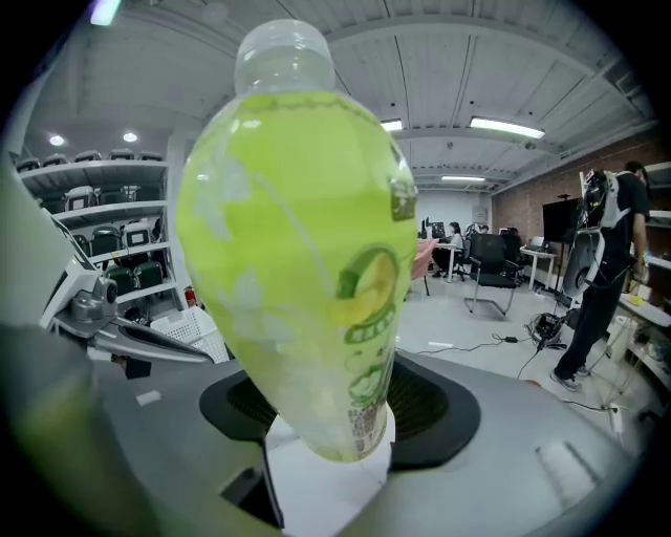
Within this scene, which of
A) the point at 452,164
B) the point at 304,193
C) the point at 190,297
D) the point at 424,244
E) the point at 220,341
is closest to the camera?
the point at 304,193

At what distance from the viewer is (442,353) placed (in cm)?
104.5

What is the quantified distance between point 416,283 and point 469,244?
4.742 feet

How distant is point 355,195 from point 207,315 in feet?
2.694

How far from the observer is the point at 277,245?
50mm

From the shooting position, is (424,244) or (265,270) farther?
(424,244)

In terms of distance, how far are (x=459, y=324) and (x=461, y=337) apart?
24.8cm

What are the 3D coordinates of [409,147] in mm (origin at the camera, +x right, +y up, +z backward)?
(1602, 2741, -2733)

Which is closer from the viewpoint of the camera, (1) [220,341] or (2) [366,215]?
(2) [366,215]

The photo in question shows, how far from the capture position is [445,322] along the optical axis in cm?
146.5

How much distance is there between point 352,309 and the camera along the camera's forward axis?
0.180 feet

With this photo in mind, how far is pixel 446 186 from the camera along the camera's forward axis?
4.195m

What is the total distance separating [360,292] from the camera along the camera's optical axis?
54 millimetres

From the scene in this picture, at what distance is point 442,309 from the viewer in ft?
5.682

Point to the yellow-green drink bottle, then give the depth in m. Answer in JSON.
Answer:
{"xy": [303, 261], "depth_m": 0.051}

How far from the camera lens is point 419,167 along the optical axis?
3.656 meters

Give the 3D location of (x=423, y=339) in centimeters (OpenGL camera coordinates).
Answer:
(78.4, -59.6, -126.2)

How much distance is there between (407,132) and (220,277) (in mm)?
3471
